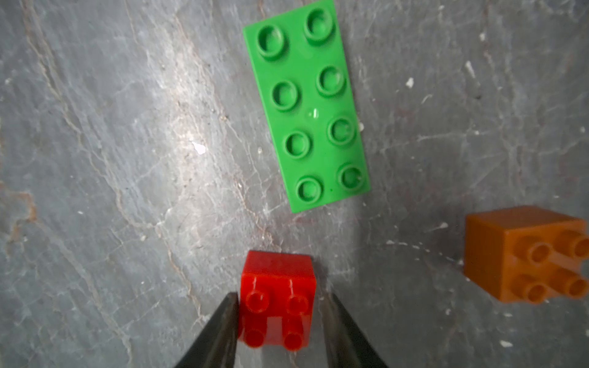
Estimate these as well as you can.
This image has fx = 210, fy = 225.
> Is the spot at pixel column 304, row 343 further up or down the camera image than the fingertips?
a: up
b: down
b
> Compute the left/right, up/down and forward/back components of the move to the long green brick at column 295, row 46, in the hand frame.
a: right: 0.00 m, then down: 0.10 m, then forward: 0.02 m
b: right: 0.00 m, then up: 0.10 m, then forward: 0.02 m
b
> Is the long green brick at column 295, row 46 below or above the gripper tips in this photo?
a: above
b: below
a
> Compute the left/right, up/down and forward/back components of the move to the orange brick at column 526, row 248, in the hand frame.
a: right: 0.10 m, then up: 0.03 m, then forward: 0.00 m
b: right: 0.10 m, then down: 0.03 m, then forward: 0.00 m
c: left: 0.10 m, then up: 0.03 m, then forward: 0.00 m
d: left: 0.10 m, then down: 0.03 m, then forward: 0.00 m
a
